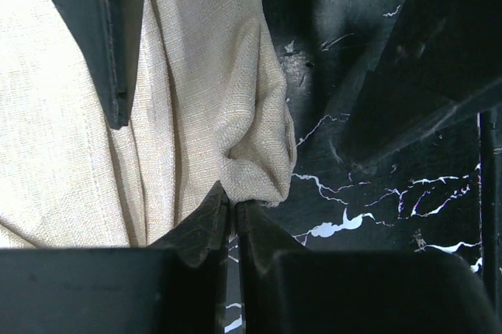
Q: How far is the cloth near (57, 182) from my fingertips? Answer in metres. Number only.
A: 0.083
